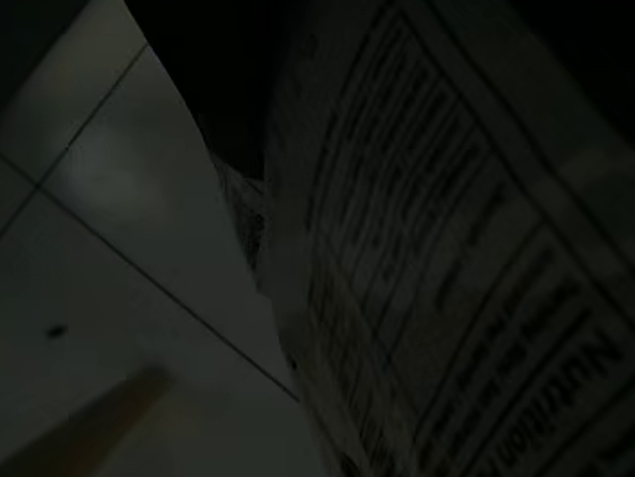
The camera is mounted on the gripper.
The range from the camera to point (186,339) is 811mm.
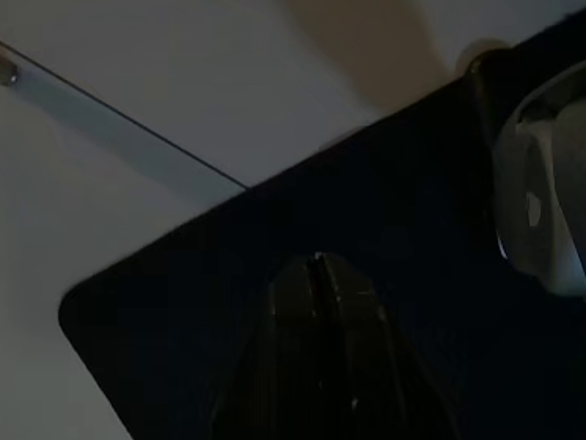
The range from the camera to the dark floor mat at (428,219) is 603mm.
